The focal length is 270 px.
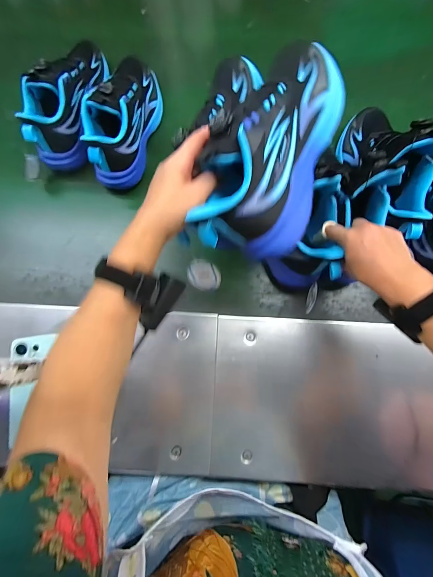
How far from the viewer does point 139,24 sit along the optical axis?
2.592 ft

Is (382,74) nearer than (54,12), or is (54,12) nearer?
(382,74)

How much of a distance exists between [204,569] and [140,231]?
26.6cm

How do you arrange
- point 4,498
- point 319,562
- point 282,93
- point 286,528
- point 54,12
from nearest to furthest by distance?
point 4,498, point 319,562, point 286,528, point 282,93, point 54,12

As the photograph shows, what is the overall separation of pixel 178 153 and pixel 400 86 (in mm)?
547

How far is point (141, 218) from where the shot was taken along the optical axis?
0.884ft

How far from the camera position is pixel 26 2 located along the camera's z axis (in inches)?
25.84

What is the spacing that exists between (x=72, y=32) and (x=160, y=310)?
90.3 centimetres

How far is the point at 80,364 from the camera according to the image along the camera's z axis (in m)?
0.240

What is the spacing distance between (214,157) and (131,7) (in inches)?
32.68

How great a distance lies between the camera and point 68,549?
15.6 cm

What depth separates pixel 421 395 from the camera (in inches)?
16.89

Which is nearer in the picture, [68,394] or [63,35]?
[68,394]

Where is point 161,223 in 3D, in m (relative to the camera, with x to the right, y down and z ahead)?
(-0.054, -0.065, 0.273)

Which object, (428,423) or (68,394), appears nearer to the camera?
(68,394)

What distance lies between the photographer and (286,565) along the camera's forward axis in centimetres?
20.0

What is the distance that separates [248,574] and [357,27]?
0.906 m

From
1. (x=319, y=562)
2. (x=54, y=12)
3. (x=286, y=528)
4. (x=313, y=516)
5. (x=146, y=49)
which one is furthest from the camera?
(x=146, y=49)

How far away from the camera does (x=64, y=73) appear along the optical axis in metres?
0.435

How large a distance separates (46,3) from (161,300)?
0.867 m

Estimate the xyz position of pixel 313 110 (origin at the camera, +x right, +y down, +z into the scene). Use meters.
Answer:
(0.103, -0.189, 0.291)

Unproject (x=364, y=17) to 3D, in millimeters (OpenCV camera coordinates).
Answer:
(317, -581, 586)

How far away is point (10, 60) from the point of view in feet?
2.356
